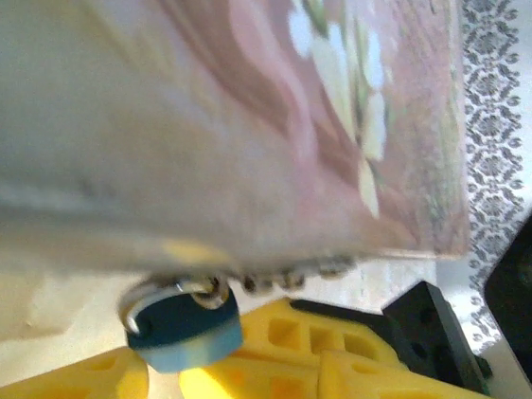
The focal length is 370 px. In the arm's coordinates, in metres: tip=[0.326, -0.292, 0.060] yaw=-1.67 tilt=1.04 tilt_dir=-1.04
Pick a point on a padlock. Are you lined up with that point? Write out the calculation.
Padlock: pixel (185, 329)
Spot straight below the gripper: (230, 366)
Error right in the image: about -0.015 m
Error up in the image: about 0.011 m
Image right, in the arm's axes = (cos(yaw), sin(yaw)) = (cos(-1.67), sin(-1.67)) = (-0.099, -0.995)
Image up, in the arm's axes = (-sin(yaw), cos(yaw)) = (0.995, -0.099)
Move = error right * image right + error up * image up = -0.015 * (-0.099, -0.995) + 0.011 * (0.995, -0.099) = (0.012, 0.014) m
New position = tip + move = (0.326, -0.292) + (0.012, 0.014) = (0.338, -0.278) m
Length of the move = sqrt(0.012^2 + 0.014^2) = 0.018 m
Lined up (within 0.02 m)? 0.018 < 0.02, so yes
